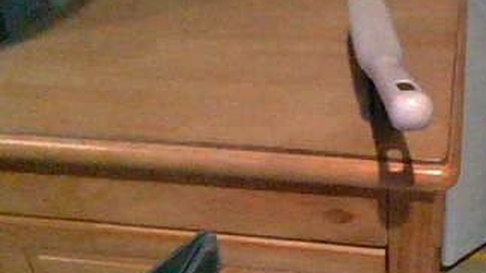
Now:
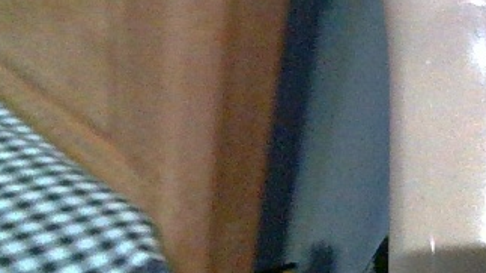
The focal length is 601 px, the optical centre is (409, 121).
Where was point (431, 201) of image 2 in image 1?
moved
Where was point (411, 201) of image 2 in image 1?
moved
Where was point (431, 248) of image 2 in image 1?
moved
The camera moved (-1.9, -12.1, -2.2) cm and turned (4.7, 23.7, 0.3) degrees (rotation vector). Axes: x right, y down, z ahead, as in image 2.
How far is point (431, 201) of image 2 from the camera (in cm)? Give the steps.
In image 1: it moved, so can't triangulate
Estimated depth ~ 7.4 cm
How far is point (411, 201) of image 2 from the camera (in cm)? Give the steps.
In image 1: it moved, so can't triangulate
Estimated depth ~ 7.6 cm
